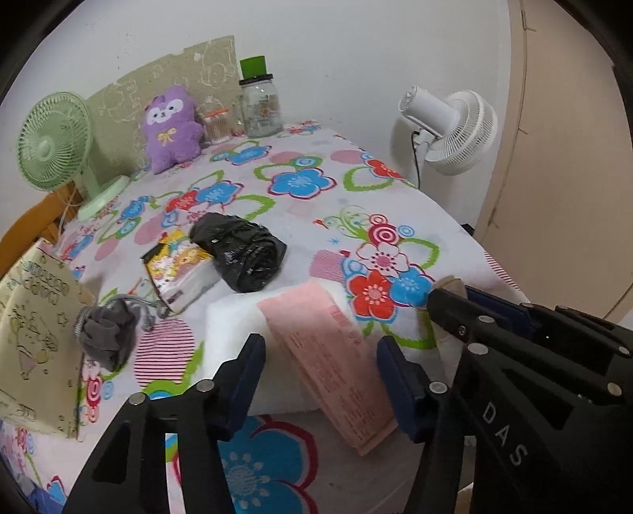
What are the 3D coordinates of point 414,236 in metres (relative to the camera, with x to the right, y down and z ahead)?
(0.084, -0.035, 0.199)

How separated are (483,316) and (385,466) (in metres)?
0.087

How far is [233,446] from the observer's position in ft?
0.339

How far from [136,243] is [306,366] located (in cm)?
27.0

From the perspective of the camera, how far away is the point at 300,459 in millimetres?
98

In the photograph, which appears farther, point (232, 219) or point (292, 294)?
point (232, 219)

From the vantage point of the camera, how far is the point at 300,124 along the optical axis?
0.495 metres

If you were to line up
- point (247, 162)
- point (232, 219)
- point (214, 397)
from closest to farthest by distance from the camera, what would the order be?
point (214, 397)
point (232, 219)
point (247, 162)

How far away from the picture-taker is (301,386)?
0.358 ft

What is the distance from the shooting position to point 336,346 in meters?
0.114

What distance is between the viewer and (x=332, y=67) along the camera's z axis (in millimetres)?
475

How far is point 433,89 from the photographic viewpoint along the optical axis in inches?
22.56

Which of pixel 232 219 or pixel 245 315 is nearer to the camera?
pixel 245 315

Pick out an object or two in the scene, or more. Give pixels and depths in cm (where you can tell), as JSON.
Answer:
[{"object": "pink label", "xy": [335, 359], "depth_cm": 11.1}, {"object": "grey pouch", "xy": [107, 332]}, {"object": "small printed packet", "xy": [178, 268], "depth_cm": 16.4}]

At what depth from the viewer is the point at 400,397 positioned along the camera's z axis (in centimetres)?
7.4

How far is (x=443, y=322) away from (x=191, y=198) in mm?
328

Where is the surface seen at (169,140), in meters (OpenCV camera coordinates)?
(-0.310, -0.281, 0.376)

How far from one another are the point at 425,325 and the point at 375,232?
96 mm
